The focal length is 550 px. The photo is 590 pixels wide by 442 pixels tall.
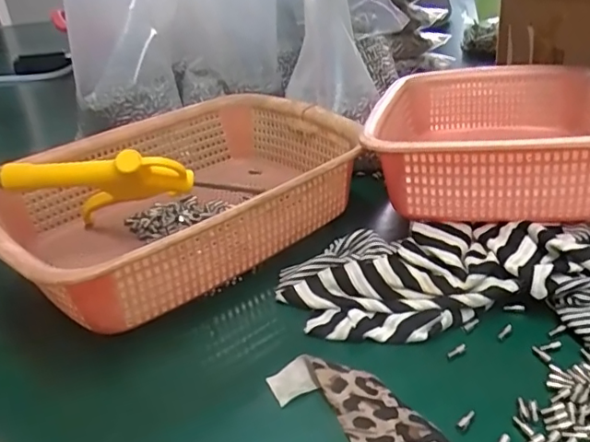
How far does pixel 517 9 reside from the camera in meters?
0.67

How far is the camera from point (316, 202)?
439 millimetres

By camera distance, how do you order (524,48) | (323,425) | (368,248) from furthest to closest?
(524,48) → (368,248) → (323,425)

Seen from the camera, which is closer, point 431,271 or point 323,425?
point 323,425

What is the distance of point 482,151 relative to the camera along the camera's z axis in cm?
37.4

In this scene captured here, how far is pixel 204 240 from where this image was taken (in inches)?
14.65

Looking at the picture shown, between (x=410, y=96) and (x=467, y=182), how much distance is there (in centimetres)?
24.3

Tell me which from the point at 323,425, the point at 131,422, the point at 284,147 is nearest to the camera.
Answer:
the point at 323,425

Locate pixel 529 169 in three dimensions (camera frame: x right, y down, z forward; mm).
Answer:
(163, -35, 372)

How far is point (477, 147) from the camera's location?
373 mm

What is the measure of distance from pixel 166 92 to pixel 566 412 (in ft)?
1.82

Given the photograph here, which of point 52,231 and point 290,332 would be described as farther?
point 52,231

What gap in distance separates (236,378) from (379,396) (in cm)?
9.7

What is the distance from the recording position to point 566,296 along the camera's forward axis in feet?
1.16

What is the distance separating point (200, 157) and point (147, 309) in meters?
0.24

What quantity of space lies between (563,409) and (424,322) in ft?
0.32

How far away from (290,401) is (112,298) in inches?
5.23

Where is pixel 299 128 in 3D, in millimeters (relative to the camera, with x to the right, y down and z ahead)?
(4, -91, 537)

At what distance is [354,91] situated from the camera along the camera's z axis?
0.57m

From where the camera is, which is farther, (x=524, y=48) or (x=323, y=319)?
(x=524, y=48)

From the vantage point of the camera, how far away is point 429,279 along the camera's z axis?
1.253 feet

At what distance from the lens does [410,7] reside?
811 millimetres

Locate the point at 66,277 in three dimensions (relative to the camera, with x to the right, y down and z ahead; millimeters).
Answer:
(-134, 33, 331)
